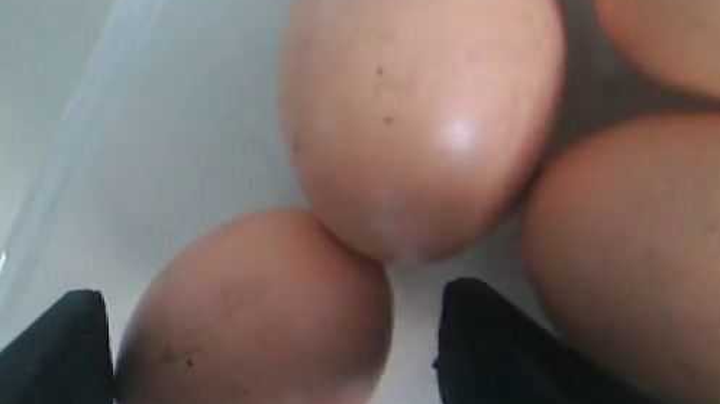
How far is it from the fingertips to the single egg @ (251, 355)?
roughly 1.9 centimetres
